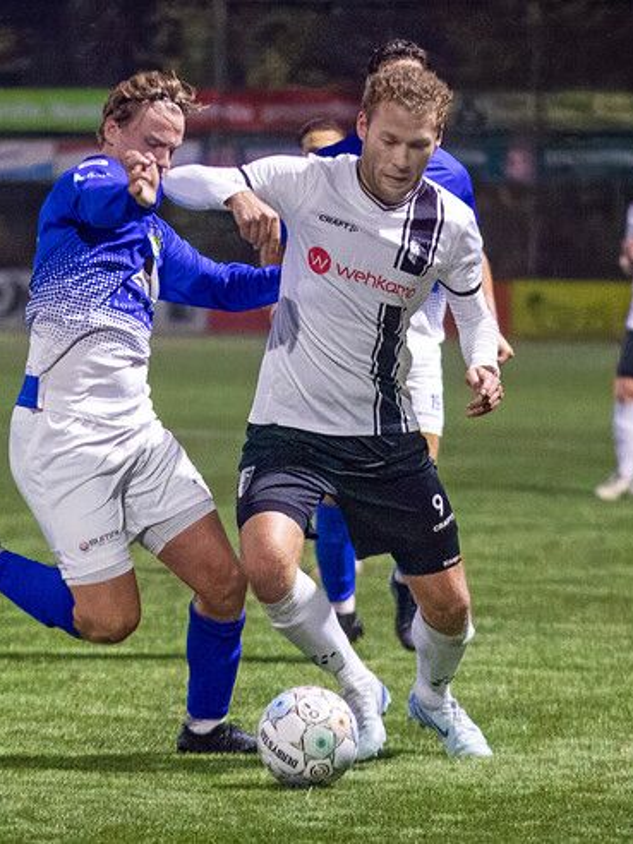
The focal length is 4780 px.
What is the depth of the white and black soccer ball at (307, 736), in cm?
1274.2
